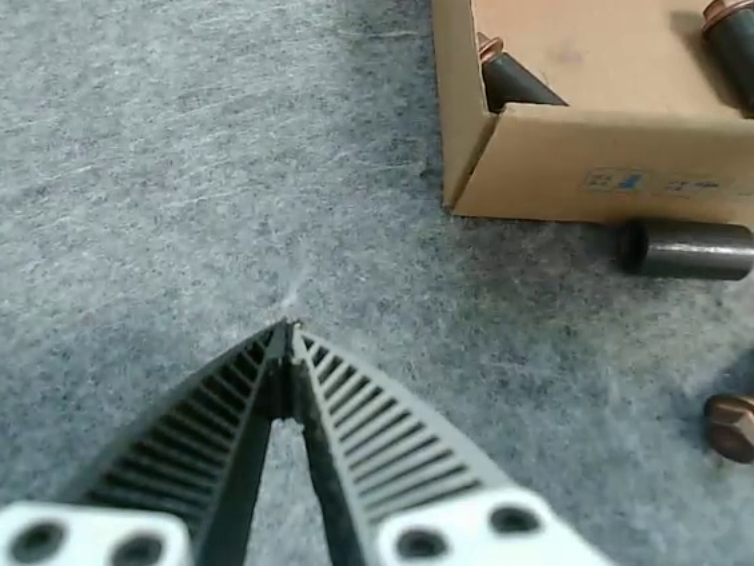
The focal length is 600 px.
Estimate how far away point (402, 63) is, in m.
0.229
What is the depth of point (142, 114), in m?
0.215
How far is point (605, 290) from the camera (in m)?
0.190
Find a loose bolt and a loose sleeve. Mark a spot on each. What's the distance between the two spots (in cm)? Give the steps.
Loose bolt: at (730, 427), depth ≈ 16.3 cm
Loose sleeve: at (683, 250), depth ≈ 18.1 cm
Gap in the image plane ≈ 4.8 cm
Depth gap = 18.1 - 16.3 = 1.8 cm
Distance = √(gap in the image plane² + depth gap²) = √(4.8² + 1.8²) = 5.1 cm
